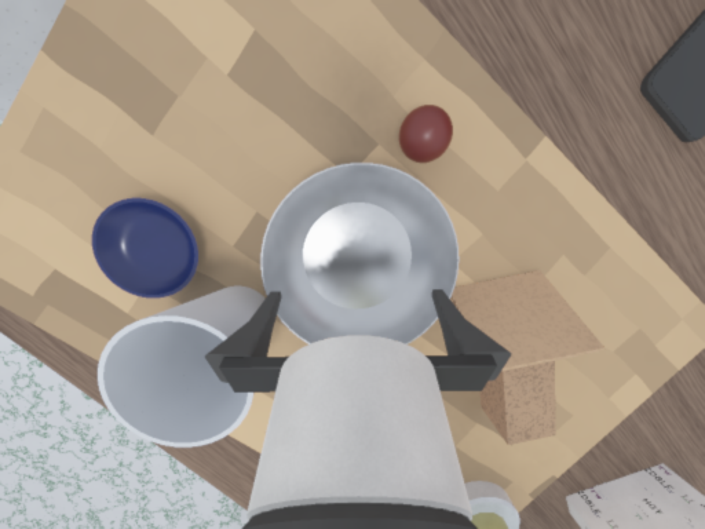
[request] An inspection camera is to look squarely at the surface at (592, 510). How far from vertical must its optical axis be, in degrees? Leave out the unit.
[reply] 90
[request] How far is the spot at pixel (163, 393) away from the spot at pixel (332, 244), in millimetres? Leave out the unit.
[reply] 162
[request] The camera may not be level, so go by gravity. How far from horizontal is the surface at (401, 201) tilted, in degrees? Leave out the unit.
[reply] 46
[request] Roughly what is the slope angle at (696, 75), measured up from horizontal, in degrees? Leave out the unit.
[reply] 0
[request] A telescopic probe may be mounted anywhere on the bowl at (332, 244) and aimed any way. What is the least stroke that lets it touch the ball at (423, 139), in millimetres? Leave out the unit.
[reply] 19
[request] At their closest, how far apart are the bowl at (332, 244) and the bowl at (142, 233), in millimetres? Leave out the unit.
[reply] 61
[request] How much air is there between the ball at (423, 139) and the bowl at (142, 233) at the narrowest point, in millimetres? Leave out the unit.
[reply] 178
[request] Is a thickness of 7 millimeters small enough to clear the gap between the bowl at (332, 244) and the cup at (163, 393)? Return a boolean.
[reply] True
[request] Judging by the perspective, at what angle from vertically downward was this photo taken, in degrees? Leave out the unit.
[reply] 13
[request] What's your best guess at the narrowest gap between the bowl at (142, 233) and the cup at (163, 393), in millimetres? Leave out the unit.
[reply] 17
